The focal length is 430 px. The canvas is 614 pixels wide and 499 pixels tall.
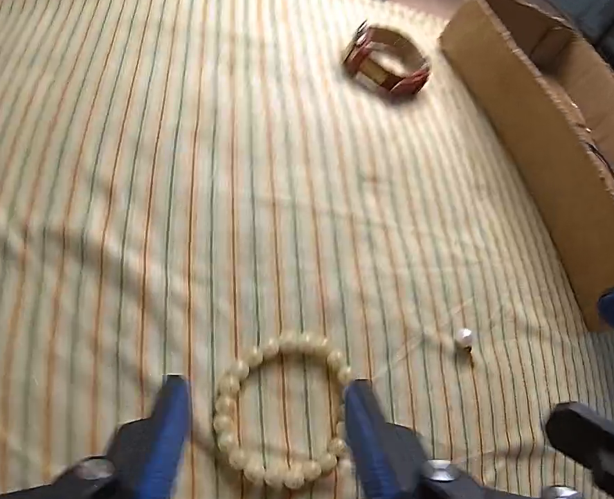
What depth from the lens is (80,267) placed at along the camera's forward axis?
5.97 inches

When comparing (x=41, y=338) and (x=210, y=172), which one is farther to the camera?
(x=210, y=172)

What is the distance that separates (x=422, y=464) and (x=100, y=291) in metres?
0.13

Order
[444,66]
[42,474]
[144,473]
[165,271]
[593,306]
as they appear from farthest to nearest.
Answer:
[444,66], [593,306], [165,271], [42,474], [144,473]

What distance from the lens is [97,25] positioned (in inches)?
8.37

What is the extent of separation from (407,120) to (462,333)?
0.430 feet

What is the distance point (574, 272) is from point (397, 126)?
0.14 meters

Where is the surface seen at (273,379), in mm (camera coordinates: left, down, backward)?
(13, 50, -158)

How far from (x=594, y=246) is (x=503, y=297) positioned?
0.07 metres

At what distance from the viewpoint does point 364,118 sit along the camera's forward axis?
0.768ft

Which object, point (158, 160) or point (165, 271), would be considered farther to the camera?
point (158, 160)

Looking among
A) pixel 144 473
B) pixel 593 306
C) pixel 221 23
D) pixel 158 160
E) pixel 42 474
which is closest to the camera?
pixel 144 473

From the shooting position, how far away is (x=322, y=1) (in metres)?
0.29

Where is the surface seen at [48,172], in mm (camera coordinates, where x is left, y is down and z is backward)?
(114, -36, -163)

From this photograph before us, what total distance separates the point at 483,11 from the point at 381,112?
0.12 m

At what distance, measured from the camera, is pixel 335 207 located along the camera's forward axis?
0.20 m

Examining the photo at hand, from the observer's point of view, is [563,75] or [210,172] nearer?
[210,172]

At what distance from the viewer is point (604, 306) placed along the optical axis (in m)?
0.16

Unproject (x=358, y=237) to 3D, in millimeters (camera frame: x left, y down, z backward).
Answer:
(-24, -6, -196)

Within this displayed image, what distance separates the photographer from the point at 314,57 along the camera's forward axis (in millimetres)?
250

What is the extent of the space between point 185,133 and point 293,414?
136 millimetres

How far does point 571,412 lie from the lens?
0.335ft

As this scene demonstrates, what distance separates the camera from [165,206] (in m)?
0.17
